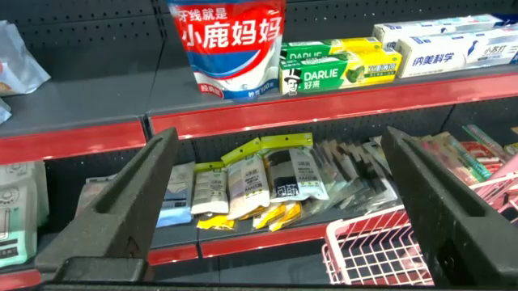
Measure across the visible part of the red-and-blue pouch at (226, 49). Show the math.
Actual size ~ 13.3 cm
Edge pixels: (184, 49), (280, 49)
Apparent size = 280 - 184 = 96 px
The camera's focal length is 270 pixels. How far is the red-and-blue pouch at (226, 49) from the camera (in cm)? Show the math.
Distance from the camera = focal length * actual size / apparent size = 270 * 13.3 / 96 = 37.4 cm
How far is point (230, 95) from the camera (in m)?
0.400
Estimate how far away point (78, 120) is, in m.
0.391
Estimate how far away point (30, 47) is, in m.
0.580
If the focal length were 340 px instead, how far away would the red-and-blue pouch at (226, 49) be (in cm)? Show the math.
Distance from the camera = focal length * actual size / apparent size = 340 * 13.3 / 96 = 47.1 cm
